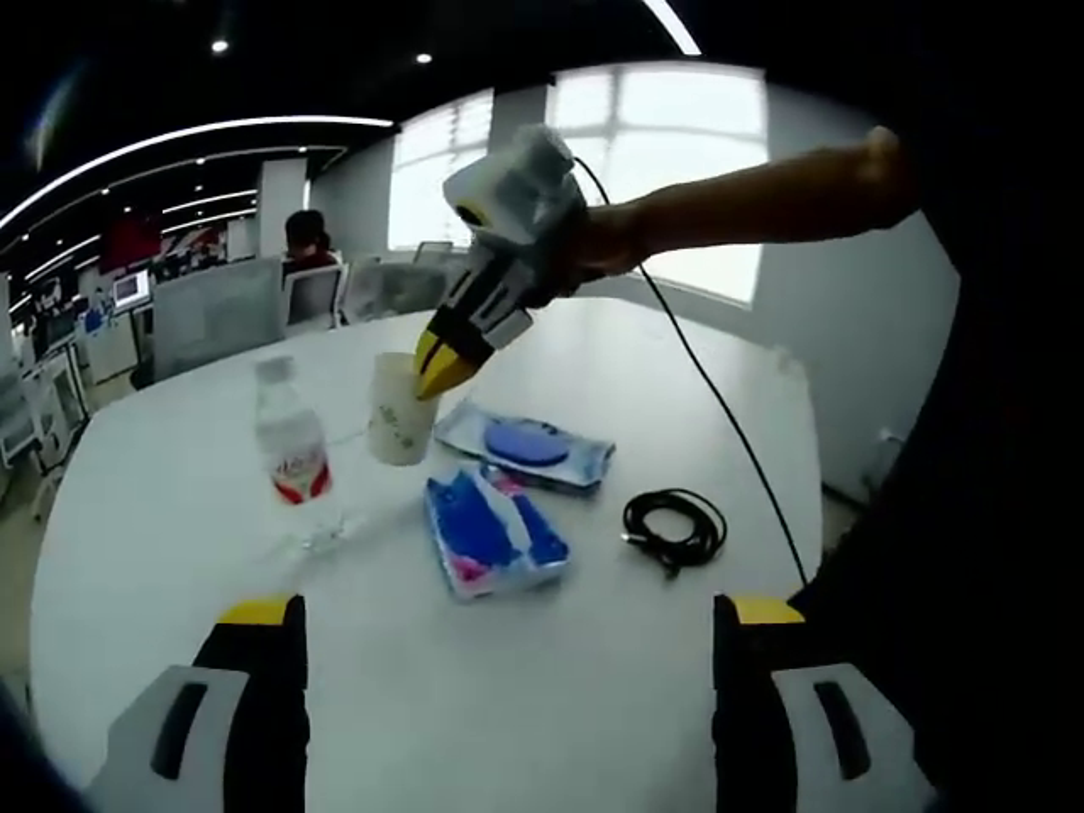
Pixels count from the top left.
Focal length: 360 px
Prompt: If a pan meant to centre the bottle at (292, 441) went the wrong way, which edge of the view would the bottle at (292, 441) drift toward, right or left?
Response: left

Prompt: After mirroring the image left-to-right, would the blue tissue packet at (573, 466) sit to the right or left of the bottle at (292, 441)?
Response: left

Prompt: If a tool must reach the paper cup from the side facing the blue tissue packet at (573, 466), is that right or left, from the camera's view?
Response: right

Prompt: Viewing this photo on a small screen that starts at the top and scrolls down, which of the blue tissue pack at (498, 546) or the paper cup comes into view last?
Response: the blue tissue pack

